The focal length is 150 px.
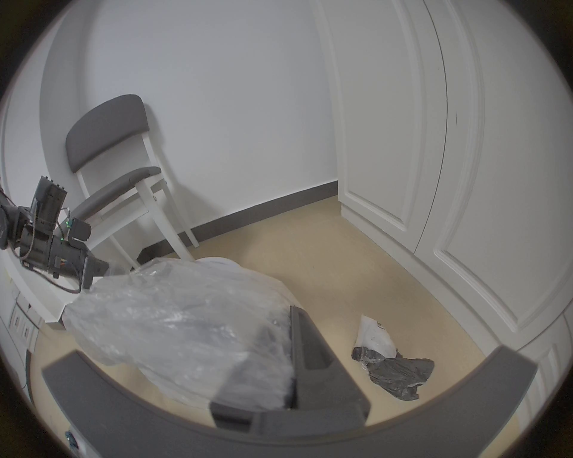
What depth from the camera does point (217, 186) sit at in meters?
0.673

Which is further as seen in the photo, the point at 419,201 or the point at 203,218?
the point at 203,218

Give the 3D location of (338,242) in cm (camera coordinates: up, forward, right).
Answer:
(-5.2, 58.7, 20.7)

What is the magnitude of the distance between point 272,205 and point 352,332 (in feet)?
2.217

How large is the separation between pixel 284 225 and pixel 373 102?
603 millimetres

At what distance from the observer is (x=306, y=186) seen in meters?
0.832

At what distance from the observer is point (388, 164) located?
35.2cm

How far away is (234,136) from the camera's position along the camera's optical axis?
1.916ft

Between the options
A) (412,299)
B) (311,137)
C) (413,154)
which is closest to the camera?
(413,154)

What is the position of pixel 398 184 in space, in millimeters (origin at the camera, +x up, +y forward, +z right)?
(122, 346, 300)

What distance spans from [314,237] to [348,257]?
175 mm

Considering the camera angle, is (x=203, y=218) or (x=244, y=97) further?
(x=203, y=218)

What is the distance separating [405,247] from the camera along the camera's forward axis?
384 millimetres

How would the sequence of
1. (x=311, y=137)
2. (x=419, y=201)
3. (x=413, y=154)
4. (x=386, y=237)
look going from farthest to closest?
(x=311, y=137) > (x=386, y=237) > (x=419, y=201) > (x=413, y=154)

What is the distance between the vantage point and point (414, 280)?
379 millimetres

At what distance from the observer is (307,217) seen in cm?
78.2

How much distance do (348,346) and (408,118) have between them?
21.28 inches

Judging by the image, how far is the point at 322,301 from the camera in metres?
0.405

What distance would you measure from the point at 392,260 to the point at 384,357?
0.343 m

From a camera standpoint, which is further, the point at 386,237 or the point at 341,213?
the point at 341,213

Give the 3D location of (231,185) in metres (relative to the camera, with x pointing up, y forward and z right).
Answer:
(0.212, 0.695, -0.263)

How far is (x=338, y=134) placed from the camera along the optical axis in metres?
0.489

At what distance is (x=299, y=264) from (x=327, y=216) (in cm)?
33.4
